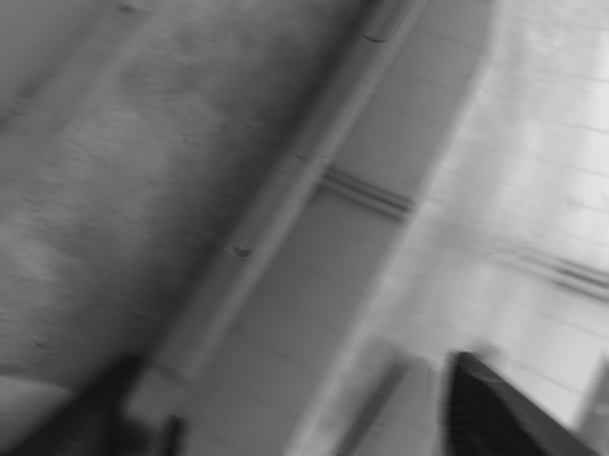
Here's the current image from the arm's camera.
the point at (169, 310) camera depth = 9.9cm
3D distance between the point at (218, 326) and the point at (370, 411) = 16.4cm
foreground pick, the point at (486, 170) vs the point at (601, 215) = the point at (486, 170)
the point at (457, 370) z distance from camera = 9.1cm
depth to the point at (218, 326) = 7.8cm
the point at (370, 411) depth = 22.5cm
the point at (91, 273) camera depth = 8.1cm
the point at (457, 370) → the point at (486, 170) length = 18.4cm
